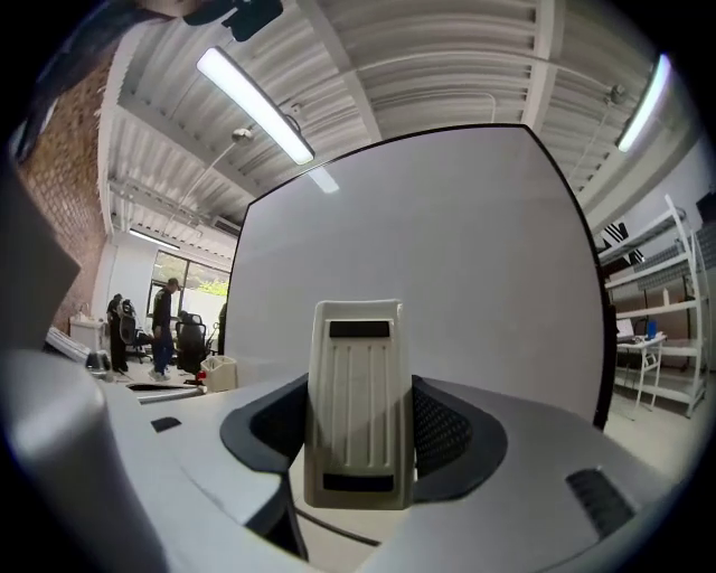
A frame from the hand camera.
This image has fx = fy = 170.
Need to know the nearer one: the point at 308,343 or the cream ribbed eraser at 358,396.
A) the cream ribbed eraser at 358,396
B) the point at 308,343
A) the cream ribbed eraser at 358,396
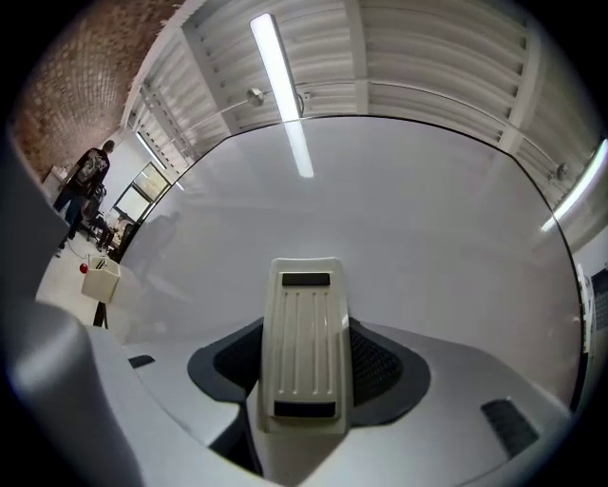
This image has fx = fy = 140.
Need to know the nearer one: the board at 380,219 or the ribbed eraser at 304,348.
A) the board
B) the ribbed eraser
B) the ribbed eraser
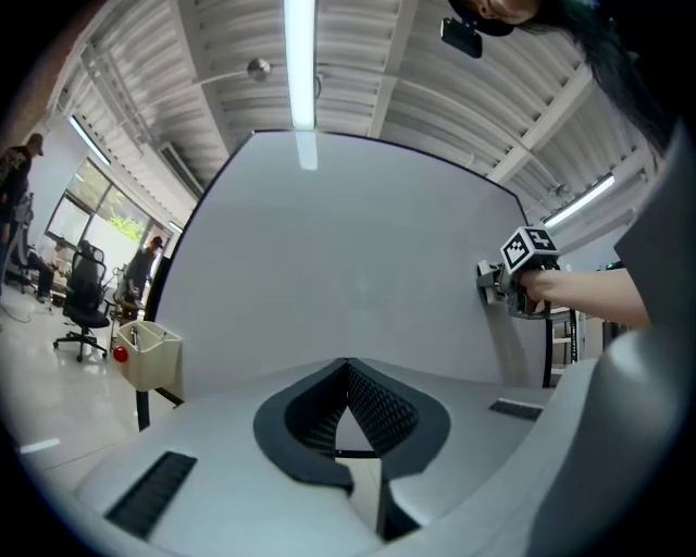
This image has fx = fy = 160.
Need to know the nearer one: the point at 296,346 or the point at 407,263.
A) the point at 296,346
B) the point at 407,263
A) the point at 296,346
